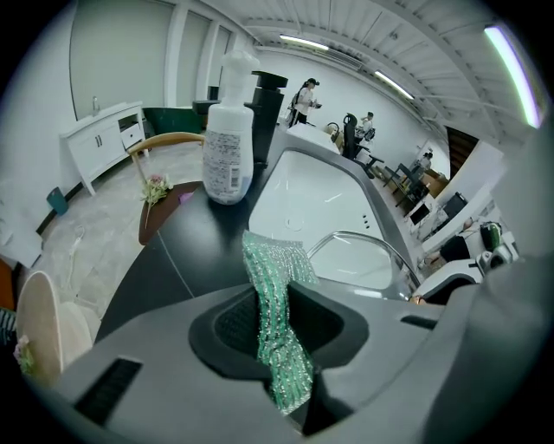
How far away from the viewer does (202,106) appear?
14.3 cm

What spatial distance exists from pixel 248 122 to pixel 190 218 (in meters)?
0.134

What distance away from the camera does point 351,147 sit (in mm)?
1531

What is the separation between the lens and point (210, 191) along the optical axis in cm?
16.3

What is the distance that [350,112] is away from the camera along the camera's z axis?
3.127 m

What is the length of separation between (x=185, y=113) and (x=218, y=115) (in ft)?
8.390

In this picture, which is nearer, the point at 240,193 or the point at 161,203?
the point at 240,193

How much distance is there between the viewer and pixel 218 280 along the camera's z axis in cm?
12.0

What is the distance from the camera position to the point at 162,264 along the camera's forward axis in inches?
4.33

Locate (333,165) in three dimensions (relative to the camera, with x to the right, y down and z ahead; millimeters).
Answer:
(233, -214, 469)

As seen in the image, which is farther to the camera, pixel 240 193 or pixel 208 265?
pixel 240 193

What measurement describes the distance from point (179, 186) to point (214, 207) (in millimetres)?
644

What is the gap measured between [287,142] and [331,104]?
4629mm

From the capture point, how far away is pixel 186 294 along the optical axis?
0.334 feet

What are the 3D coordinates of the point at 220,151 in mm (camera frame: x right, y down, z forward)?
(-57, -71, 122)

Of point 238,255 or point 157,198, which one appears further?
point 157,198

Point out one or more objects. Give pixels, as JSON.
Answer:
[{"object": "green scrub cloth", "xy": [276, 322]}]

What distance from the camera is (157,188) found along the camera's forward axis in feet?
1.676
